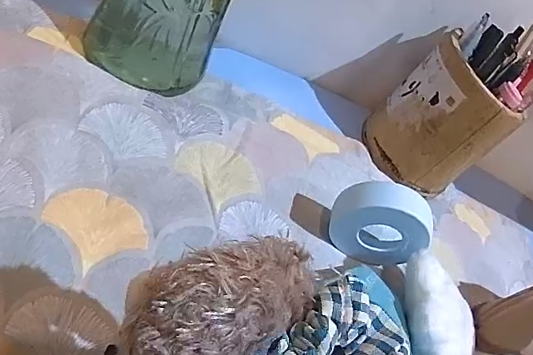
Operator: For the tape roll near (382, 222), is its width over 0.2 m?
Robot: no
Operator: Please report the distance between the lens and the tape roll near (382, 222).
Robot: Roughly 11.2 in.
